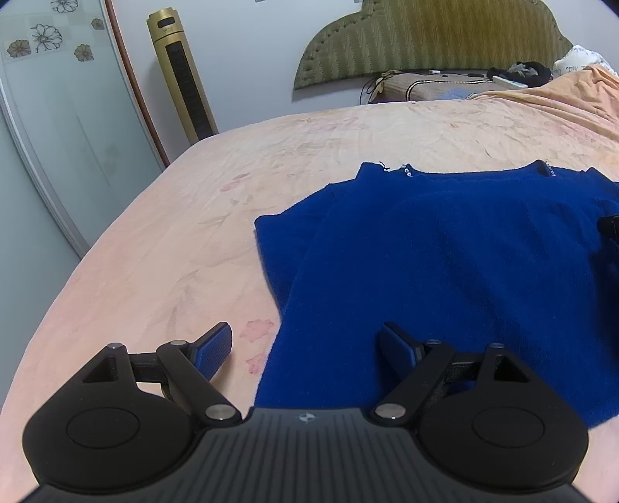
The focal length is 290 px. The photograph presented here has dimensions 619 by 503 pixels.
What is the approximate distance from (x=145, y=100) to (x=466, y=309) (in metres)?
1.519

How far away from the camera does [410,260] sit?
182mm

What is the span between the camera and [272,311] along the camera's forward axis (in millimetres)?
201

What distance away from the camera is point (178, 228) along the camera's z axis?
32.0 centimetres

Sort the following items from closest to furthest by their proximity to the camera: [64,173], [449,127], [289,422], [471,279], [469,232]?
[289,422]
[471,279]
[469,232]
[449,127]
[64,173]

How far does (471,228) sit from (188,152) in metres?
0.599

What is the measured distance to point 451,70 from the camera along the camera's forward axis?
1.108 meters

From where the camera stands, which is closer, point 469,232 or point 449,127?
point 469,232

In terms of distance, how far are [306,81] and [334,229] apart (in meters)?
1.202

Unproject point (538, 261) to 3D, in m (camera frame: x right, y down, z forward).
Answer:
(0.162, 0.003, 0.155)

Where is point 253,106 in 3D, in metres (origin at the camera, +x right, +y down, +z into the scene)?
(-0.248, -0.707, 1.217)

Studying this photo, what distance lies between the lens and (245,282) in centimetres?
22.8

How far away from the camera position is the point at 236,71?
3.607 feet

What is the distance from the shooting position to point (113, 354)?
81mm

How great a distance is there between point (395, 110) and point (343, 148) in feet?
0.728

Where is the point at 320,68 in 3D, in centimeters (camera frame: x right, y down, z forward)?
(6.2, -84.2, 110.2)

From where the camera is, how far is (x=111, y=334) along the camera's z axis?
0.209m

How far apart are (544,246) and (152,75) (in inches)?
59.91

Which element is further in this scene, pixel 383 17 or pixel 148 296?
pixel 383 17

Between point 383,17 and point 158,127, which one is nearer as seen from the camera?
point 383,17

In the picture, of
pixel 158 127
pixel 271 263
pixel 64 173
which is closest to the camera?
pixel 271 263

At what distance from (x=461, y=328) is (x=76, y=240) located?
0.916 metres

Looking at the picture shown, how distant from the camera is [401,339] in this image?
0.113m
